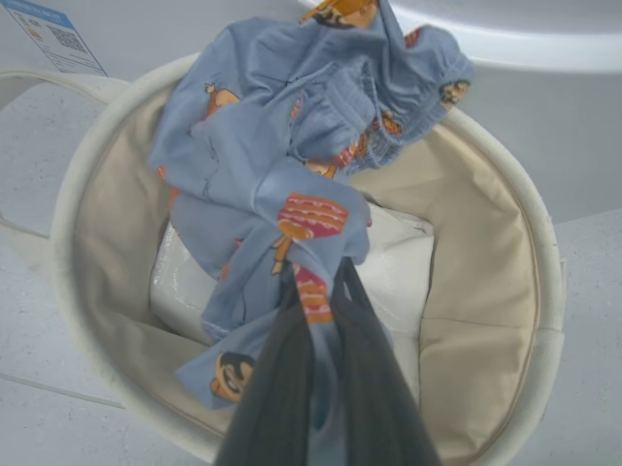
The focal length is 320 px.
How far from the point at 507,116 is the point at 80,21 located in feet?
1.085

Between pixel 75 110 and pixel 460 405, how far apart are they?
51.4 cm

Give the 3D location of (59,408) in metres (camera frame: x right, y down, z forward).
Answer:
(-0.264, 0.185, 0.348)

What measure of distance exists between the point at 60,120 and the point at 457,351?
502mm

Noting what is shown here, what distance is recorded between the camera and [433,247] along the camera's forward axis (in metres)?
0.279

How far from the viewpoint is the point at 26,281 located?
0.371m

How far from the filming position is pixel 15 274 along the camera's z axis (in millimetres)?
371

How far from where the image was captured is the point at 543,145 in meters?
0.223

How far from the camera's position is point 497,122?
0.214 m

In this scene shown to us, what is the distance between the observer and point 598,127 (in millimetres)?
190

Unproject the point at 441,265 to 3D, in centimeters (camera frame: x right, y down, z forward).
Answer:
(11.1, 2.8, 26.4)

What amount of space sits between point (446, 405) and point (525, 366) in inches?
2.41

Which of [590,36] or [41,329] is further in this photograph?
[41,329]

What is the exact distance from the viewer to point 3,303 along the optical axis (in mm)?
363

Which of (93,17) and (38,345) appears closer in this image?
(93,17)

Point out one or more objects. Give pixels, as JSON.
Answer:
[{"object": "basket", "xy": [540, 259]}, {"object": "bear-print clothes", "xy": [247, 161]}]

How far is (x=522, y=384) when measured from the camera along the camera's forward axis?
7.03 inches

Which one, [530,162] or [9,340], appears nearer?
[530,162]
